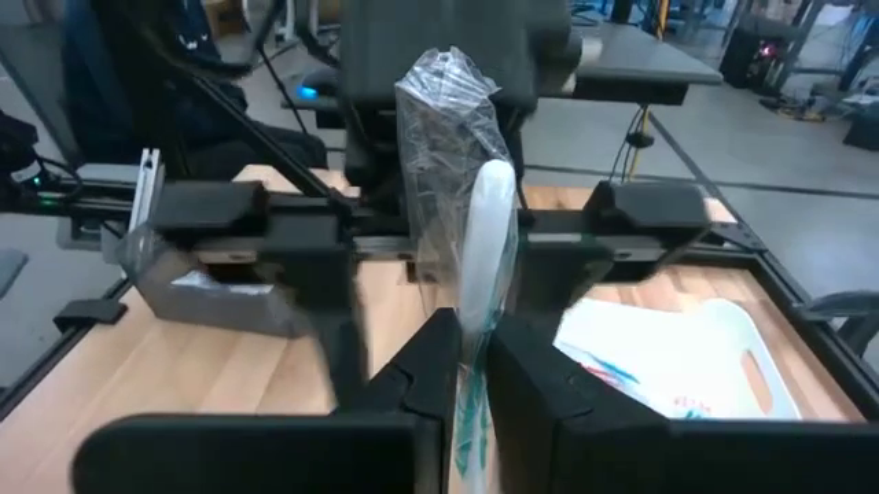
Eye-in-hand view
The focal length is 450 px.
Prompt: In image space from the wrist cam, does the gripper go up or down toward the wrapped toothbrush @ x=475, y=275? Tell me briefly.
Response: Up.

